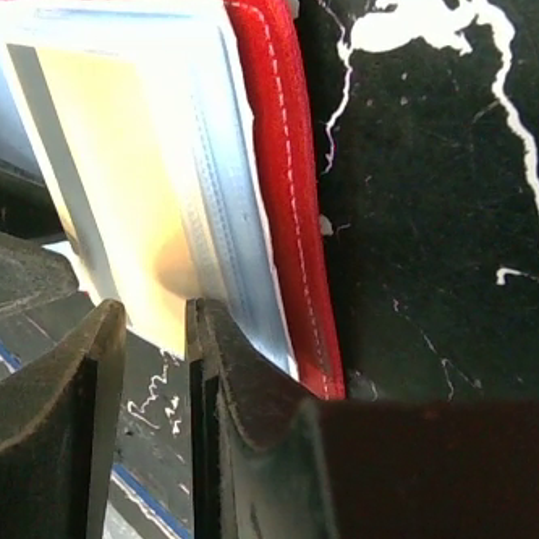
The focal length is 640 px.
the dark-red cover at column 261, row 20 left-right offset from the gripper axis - right: 2.0 cm
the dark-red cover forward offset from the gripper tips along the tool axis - 0.9 cm
